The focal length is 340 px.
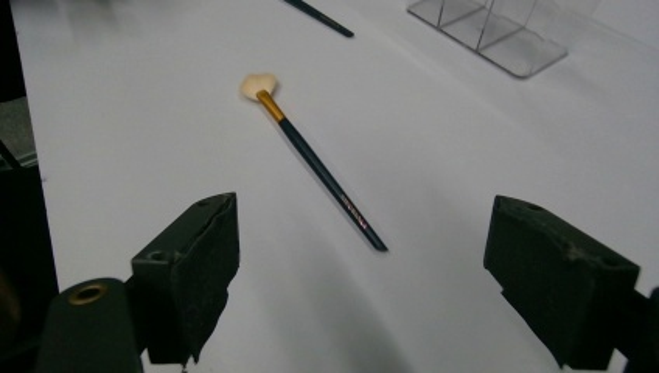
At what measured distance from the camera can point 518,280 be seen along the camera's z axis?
0.083 meters

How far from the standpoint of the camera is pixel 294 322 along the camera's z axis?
155 millimetres

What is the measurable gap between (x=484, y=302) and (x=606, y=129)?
14.3cm

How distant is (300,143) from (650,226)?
0.621 feet

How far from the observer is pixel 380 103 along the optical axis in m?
0.234

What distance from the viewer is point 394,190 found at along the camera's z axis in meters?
0.192

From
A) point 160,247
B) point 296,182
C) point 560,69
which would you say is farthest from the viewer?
point 560,69

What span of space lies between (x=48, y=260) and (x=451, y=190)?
34.7 centimetres

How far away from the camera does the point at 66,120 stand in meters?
0.251

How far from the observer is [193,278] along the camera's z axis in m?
0.070

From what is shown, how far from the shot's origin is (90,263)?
7.12 inches

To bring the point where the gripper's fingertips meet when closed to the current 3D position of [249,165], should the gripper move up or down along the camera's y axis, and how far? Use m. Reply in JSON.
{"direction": "up", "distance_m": 0.020}

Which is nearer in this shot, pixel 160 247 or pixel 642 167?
pixel 160 247

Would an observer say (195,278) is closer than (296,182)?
Yes

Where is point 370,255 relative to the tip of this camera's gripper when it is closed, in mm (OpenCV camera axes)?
(12, 28, 59)

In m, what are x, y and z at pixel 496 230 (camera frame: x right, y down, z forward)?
(0.045, 0.012, 0.090)

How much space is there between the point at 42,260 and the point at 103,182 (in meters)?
0.161

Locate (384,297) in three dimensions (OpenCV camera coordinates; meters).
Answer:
(0.026, 0.052, 0.158)

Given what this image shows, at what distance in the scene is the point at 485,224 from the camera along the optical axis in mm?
176

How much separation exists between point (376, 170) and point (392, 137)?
0.093 feet

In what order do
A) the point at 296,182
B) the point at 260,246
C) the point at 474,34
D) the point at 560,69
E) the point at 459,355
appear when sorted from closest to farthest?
the point at 459,355 < the point at 260,246 < the point at 296,182 < the point at 560,69 < the point at 474,34

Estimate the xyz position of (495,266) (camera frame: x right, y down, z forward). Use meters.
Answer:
(0.045, 0.022, 0.091)

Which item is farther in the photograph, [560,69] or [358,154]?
[560,69]

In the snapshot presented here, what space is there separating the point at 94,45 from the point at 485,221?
358 millimetres

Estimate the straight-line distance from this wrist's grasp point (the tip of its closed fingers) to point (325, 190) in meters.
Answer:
0.084

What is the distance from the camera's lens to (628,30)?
262 millimetres

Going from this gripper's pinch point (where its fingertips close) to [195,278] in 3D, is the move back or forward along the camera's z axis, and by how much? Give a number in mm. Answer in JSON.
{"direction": "back", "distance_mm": 42}
